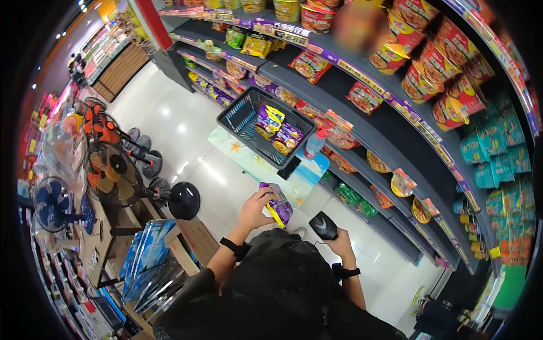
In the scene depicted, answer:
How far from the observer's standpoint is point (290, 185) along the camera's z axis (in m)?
1.035

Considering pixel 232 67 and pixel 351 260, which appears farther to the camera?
pixel 232 67

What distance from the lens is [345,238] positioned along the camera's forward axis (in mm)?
536

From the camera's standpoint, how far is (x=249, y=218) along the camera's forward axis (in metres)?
0.487

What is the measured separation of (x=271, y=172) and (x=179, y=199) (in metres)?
1.102

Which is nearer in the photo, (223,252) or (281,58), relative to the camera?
(223,252)

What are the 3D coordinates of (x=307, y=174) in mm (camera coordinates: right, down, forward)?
(154, -10, 1056)

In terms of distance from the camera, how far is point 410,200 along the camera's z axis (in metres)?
0.806

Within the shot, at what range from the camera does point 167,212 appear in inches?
54.18

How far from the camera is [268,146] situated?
1.083 meters

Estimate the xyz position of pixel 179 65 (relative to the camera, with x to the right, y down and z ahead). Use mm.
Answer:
(-1074, -1143, 1292)

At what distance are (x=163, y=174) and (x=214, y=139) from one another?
0.923 meters

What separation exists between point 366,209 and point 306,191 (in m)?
0.583

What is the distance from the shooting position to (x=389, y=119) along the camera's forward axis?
0.636 m

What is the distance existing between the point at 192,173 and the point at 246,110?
1.043 meters

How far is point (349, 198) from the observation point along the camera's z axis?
1.260m

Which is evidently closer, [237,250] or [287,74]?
[237,250]

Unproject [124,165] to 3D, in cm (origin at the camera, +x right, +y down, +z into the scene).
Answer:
(-77.4, -4.8, 58.7)

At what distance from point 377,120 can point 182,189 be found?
1.809 metres

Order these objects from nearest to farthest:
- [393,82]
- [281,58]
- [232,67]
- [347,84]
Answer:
[393,82]
[347,84]
[281,58]
[232,67]

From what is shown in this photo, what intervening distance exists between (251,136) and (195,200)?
84.2 centimetres

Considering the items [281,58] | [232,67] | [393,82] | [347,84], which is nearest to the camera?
[393,82]

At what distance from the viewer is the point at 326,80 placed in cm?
71.4
